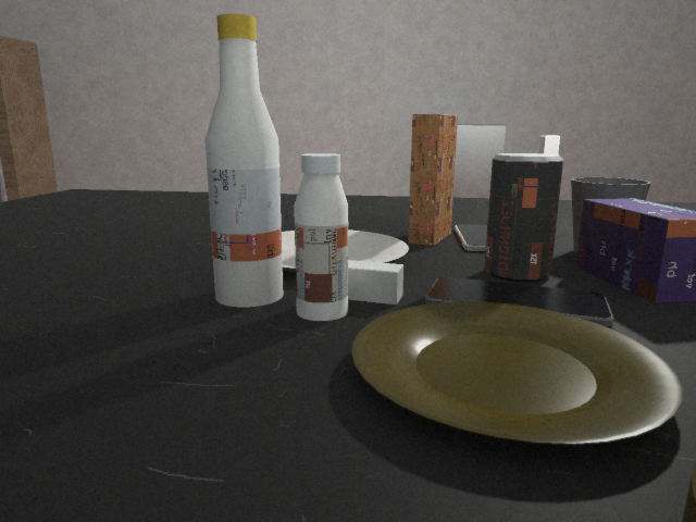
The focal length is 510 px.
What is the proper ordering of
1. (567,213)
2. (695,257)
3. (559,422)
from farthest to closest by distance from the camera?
(567,213)
(695,257)
(559,422)

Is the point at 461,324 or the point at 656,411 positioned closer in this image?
the point at 656,411

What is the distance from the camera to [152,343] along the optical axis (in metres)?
0.363

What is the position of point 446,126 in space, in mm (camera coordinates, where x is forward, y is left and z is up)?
(643, -123, 169)

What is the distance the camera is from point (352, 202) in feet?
3.336

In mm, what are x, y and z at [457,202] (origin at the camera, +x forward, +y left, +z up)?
(1023, -218, 116)

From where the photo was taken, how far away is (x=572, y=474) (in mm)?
228

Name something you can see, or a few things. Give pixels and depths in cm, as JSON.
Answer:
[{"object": "bottle", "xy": [243, 175], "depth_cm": 40.6}, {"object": "can", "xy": [522, 215], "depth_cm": 48.6}, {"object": "box", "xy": [432, 177], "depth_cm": 63.4}]

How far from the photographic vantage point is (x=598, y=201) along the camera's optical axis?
0.526m

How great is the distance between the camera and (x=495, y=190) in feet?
1.648

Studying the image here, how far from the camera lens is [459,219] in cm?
84.5

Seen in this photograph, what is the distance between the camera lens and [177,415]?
0.893ft

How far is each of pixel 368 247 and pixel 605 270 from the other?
25.7cm

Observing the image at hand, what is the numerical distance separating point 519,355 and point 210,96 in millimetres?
2730

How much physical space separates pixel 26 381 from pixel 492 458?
0.887 ft

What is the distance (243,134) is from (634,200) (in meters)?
0.406

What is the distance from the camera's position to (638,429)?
0.237 m

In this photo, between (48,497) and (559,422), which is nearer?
(48,497)
